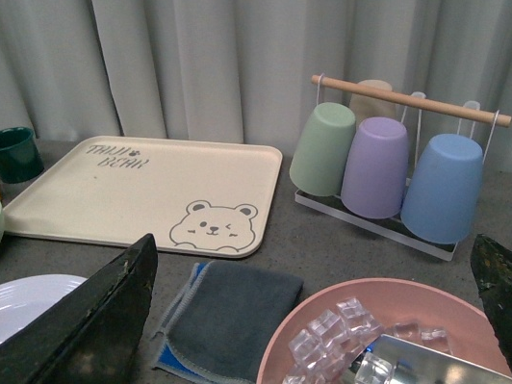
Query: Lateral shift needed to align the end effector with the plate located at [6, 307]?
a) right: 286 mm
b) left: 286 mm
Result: b
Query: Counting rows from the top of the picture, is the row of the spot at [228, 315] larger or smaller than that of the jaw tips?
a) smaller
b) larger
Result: b
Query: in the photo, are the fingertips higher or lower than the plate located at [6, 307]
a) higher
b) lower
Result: a
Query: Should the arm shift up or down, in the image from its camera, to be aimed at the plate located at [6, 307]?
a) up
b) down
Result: b
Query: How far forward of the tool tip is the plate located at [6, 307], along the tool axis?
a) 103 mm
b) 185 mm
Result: b
